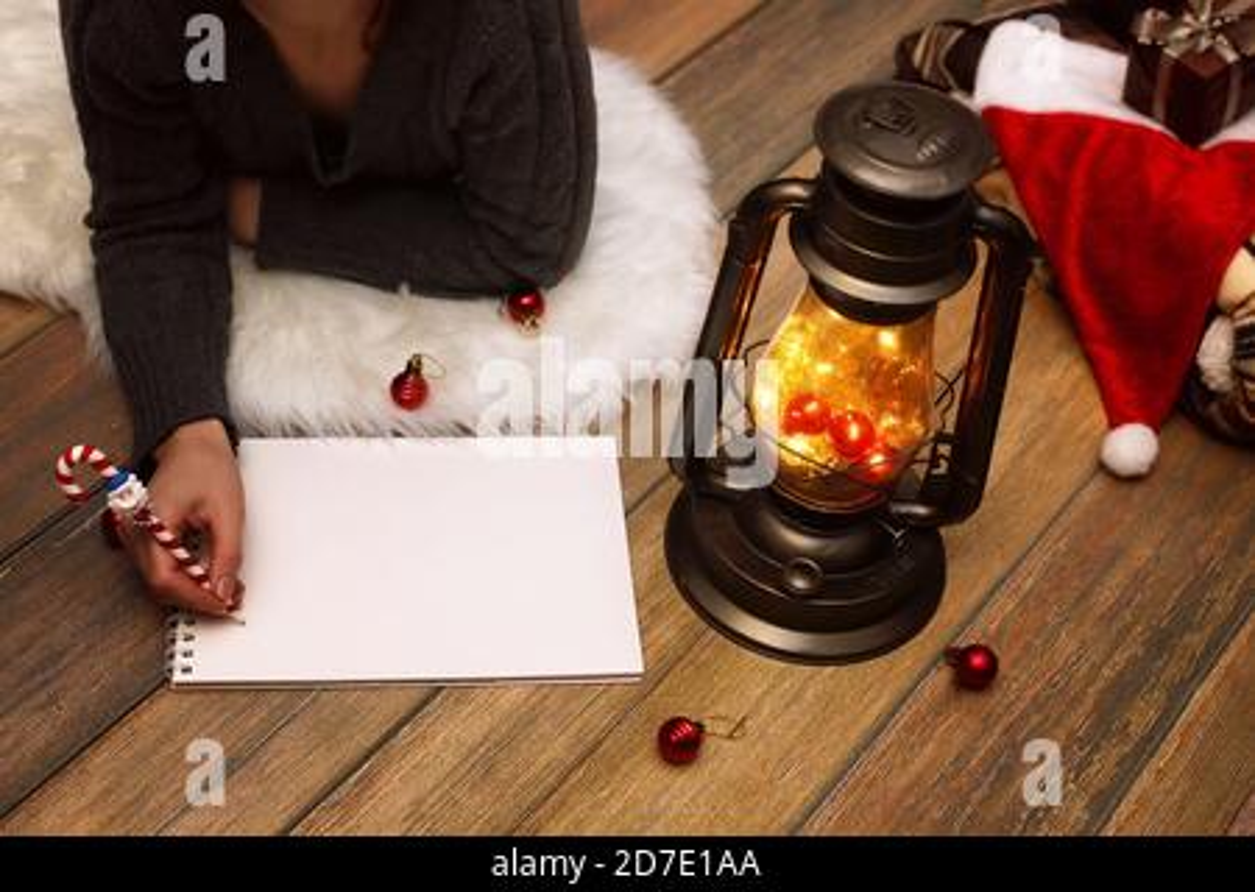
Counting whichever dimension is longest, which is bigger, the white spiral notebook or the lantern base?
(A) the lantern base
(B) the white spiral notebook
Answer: (B)
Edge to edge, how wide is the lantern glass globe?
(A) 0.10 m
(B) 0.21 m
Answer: (A)
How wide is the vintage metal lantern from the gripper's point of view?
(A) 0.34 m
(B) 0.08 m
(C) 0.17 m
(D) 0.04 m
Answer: (C)
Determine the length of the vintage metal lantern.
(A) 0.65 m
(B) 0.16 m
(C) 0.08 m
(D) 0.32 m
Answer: (D)
